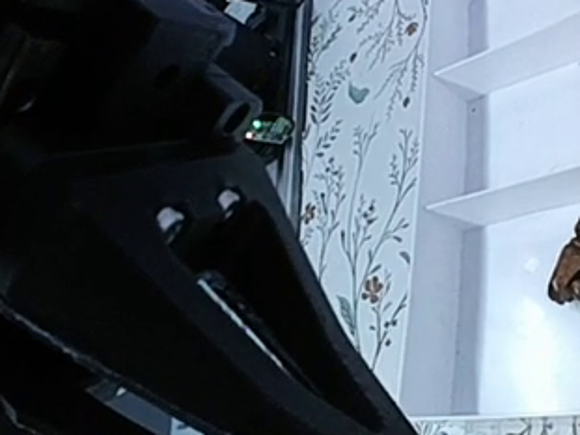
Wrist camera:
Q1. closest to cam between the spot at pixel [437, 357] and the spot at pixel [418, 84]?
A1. the spot at pixel [437, 357]

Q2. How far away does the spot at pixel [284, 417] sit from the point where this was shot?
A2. around 0.091 metres

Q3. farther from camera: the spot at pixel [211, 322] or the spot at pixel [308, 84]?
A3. the spot at pixel [308, 84]

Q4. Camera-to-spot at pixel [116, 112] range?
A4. around 0.103 metres

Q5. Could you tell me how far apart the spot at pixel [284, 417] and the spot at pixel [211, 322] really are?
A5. around 0.018 metres

